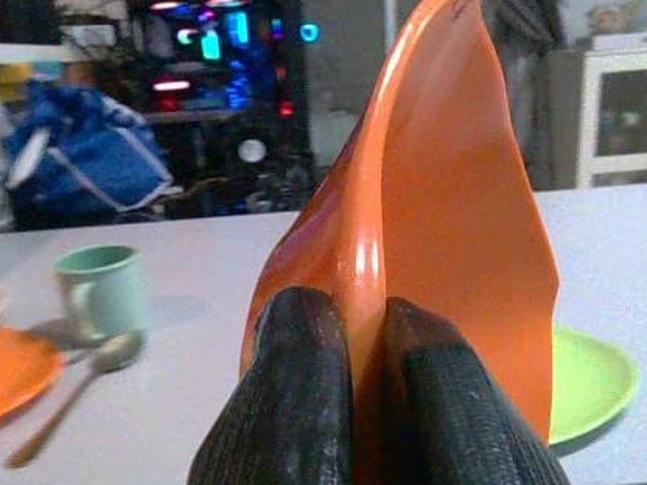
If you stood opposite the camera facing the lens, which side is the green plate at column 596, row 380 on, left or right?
left
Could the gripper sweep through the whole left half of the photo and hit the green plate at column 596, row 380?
no
